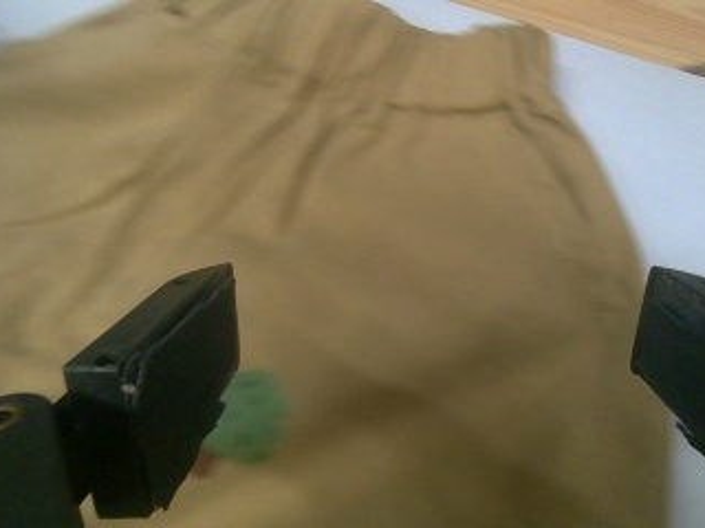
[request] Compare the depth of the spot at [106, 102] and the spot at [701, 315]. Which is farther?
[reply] the spot at [106, 102]
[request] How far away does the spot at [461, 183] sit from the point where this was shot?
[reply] 151 millimeters
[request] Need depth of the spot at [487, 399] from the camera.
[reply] 114 millimeters
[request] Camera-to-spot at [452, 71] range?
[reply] 165 millimeters
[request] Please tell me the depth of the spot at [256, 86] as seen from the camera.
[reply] 172 millimeters
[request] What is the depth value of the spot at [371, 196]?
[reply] 155 millimeters
